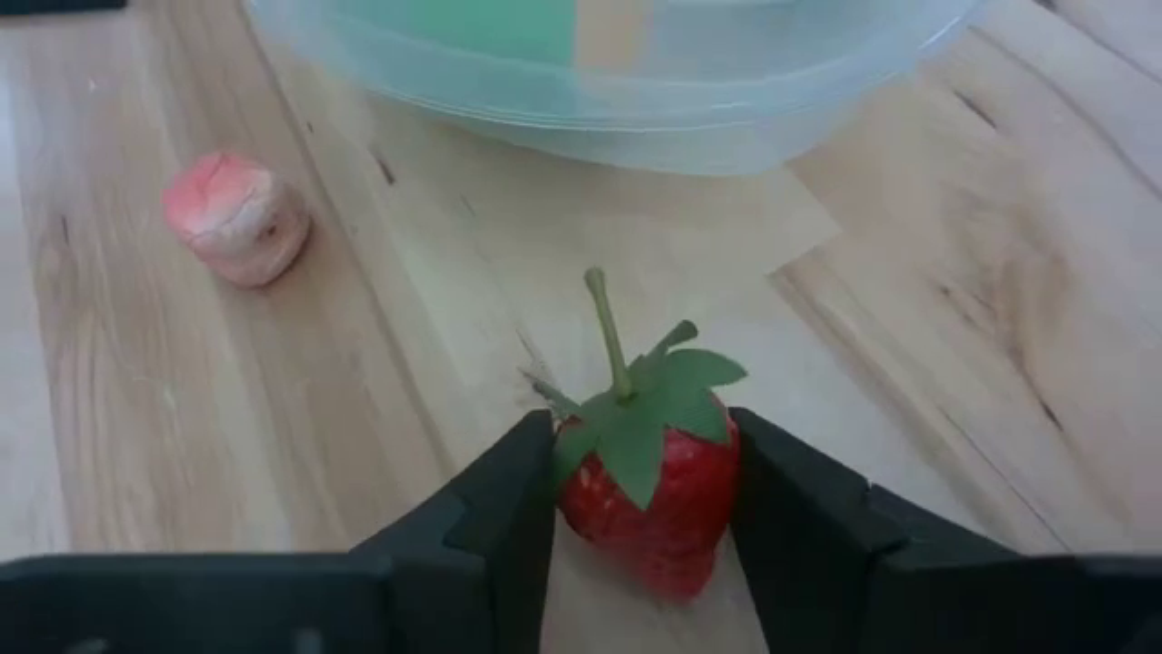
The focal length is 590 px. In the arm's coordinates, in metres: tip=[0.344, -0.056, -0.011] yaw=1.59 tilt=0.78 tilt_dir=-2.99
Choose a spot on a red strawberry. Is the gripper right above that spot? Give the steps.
Red strawberry: pixel (654, 509)
Going straight down, the gripper lands at: (639, 430)
Error right in the picture ≈ 0.003 m
Error up in the picture ≈ -0.017 m
Picture right, in the arm's axes = (cos(yaw), sin(yaw)) = (cos(1.59), sin(1.59)) = (-0.019, 1.000)
Picture up, in the arm's axes = (-sin(yaw), cos(yaw)) = (-1.000, -0.019)
Move = error right × picture right + error up × picture up = 0.003 × (-0.019, 1.000) + (-0.017) × (-1.000, -0.019) = (0.017, 0.003) m
New position = tip + move = (0.344, -0.056) + (0.017, 0.003) = (0.361, -0.053) m
Distance to move = √(0.017² + 0.003²) = 0.017 m
Lined up (within 0.02 m)? 0.017 < 0.02, so yes
